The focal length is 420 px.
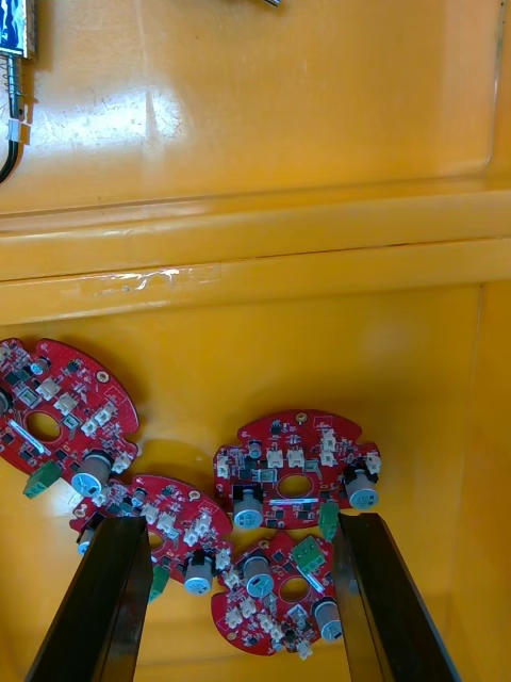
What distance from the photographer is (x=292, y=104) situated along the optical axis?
0.184 metres

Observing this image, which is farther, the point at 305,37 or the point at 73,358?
the point at 73,358

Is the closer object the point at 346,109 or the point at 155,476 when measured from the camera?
the point at 346,109

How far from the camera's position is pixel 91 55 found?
176 millimetres

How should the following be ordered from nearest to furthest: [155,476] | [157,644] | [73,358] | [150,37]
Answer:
[150,37] → [73,358] → [155,476] → [157,644]

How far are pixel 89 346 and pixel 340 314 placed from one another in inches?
5.11

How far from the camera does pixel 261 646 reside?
0.278 m

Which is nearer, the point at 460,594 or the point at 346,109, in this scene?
the point at 346,109

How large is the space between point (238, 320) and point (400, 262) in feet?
0.303

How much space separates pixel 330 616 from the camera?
0.867 feet

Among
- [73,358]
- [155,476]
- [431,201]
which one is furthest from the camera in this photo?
[155,476]

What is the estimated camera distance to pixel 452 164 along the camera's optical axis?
0.193m

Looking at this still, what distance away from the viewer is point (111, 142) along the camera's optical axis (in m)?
0.187

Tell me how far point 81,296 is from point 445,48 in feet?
0.603

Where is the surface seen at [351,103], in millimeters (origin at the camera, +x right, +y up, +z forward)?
(47, 101, 185)

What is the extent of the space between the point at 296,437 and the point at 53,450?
0.436ft

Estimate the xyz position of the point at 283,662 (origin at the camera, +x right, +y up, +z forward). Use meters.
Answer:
(0.027, -0.236, 0.294)

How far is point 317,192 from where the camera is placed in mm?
190

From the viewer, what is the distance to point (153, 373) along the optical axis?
22.2 cm

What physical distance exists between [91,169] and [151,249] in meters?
0.079

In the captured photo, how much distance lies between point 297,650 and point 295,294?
0.268 m

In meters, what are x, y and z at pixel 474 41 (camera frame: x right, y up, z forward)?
(0.099, 0.125, 0.178)

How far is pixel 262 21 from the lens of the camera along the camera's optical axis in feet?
0.570
